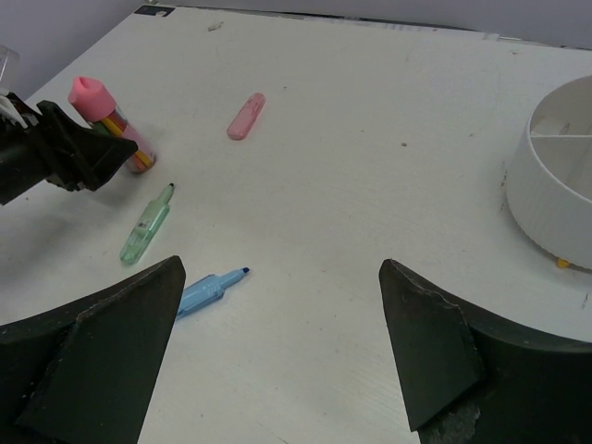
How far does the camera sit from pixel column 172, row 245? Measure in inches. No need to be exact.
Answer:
16 inches
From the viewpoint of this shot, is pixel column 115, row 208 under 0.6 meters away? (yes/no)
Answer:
yes
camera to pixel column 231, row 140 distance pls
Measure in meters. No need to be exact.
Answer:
0.49 meters
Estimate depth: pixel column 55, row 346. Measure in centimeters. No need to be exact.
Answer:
7 centimeters
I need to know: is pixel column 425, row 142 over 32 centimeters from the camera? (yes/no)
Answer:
yes
